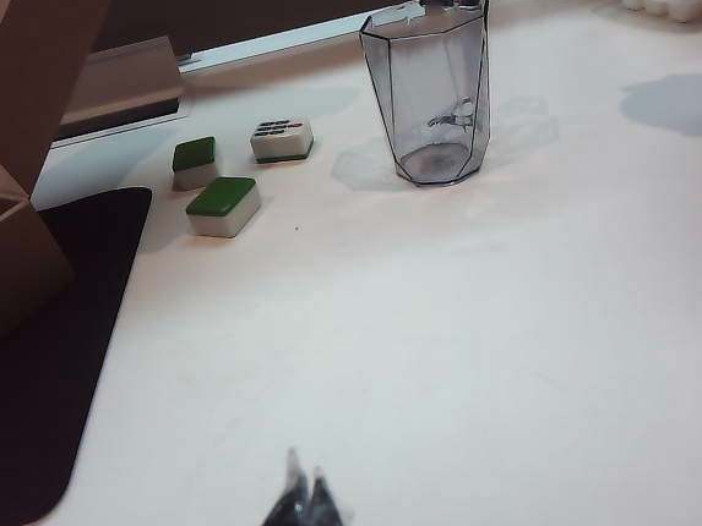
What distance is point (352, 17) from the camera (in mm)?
728

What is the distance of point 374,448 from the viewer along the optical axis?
0.228m

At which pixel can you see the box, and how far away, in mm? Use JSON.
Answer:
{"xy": [10, 162], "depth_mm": 321}

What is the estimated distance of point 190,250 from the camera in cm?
37.4

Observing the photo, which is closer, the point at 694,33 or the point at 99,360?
the point at 99,360

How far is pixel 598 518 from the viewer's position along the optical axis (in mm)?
189

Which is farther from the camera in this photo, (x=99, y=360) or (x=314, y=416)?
(x=99, y=360)

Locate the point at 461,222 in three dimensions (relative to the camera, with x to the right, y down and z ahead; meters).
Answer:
(0.067, -0.025, 0.340)

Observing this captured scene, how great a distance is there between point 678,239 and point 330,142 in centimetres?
27.1

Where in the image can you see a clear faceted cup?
[426, 88]

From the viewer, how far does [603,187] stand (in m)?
0.338

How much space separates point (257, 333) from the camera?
11.69 inches

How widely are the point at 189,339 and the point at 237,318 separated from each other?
0.027 meters

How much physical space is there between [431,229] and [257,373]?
139 millimetres

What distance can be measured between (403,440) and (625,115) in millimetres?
306

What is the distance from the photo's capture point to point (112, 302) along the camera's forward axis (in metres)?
0.339

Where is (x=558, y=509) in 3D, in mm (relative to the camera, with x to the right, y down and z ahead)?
(73, 87, 194)

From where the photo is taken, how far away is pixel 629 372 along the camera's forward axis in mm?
232

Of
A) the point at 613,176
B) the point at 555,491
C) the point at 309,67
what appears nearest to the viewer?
the point at 555,491
